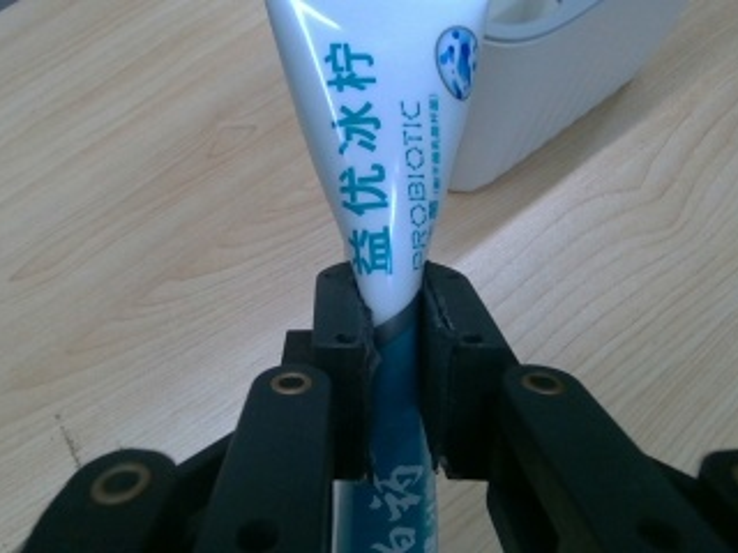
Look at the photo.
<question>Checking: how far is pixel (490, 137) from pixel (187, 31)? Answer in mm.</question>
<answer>about 211 millimetres</answer>
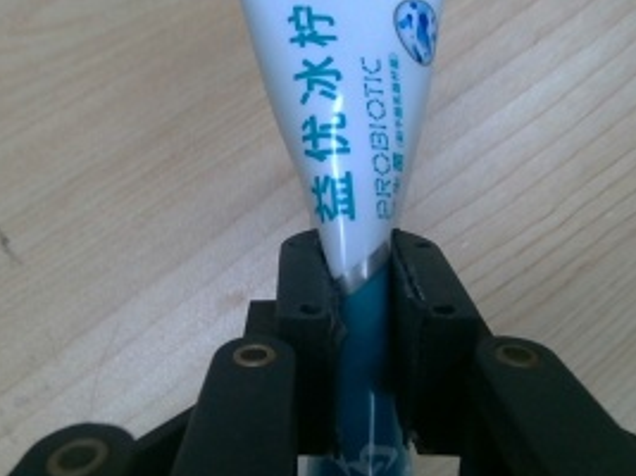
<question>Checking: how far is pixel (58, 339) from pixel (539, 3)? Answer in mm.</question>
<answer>about 189 millimetres</answer>
